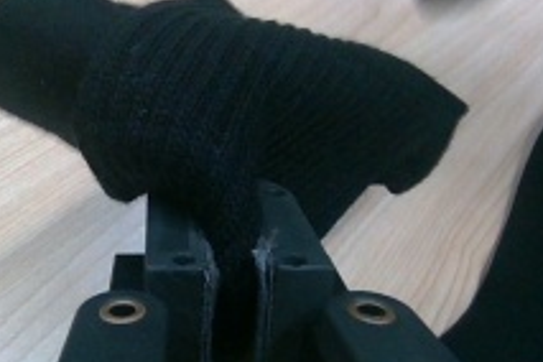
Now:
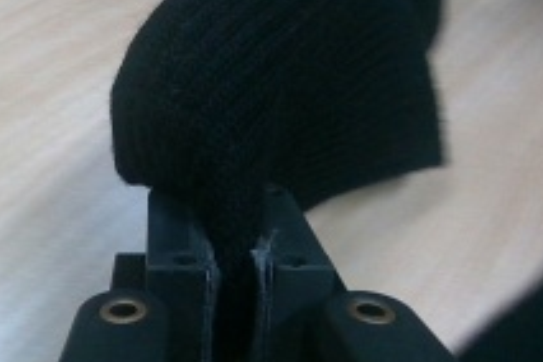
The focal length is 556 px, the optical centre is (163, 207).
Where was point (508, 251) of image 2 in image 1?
[433, 303]
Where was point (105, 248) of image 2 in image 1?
hidden
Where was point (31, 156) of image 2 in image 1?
[63, 243]
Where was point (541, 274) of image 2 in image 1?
[459, 320]
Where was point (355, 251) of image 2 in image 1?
hidden
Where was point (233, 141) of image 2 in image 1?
moved
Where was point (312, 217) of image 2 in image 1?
hidden
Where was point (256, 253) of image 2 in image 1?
on the gripper
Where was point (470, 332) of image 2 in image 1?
out of view
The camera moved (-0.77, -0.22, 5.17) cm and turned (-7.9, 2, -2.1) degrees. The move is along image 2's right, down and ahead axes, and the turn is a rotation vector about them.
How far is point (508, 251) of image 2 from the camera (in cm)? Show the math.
In image 1: (433, 303)
Lens distortion: small
With the camera's turn undone = (433, 303) rotated by (7.9, -2, 2.1) degrees = (403, 234)
Shift in x = 403 − 508 = -105 px
Pixels from centre = 403 − 163 = 240 px
Depth = (focal length × move right − pixels from centre × move ahead) ÷ shift = (556 × (-0.77) − 240 × 5.17) ÷ (-105) = (-428.12 − 1240.8) ÷ (-105) = -1668.92 ÷ (-105) = 15.9 cm
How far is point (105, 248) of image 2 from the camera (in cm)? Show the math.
In image 1: hidden, so can't triangulate
Estimated depth ≈ 15.3 cm
